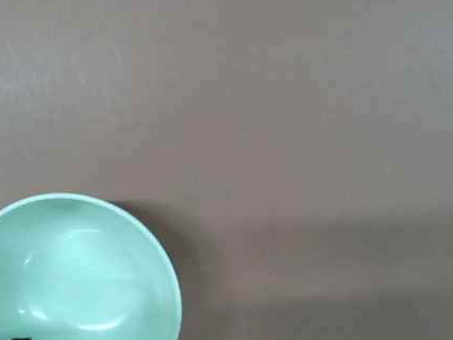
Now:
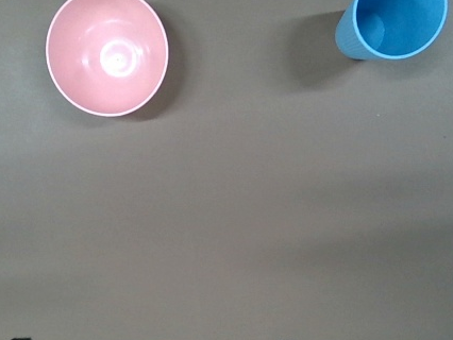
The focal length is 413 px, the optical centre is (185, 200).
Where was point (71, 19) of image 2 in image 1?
out of view
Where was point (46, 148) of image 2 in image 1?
out of view
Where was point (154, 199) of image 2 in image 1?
[176, 124]
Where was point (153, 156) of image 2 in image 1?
[180, 41]
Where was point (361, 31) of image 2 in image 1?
out of view
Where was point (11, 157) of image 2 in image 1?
out of view
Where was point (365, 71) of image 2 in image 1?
out of view
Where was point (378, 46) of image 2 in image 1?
out of view
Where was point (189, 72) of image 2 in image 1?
out of view
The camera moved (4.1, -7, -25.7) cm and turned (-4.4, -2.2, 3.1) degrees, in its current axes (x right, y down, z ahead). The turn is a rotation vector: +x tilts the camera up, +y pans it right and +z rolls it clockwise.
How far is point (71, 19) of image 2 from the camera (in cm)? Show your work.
Match in image 1: out of view, so can't triangulate
Depth by eye ≈ 45.2 cm
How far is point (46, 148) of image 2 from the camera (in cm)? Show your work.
Match in image 1: out of view, so can't triangulate
Depth by eye ≈ 52.7 cm
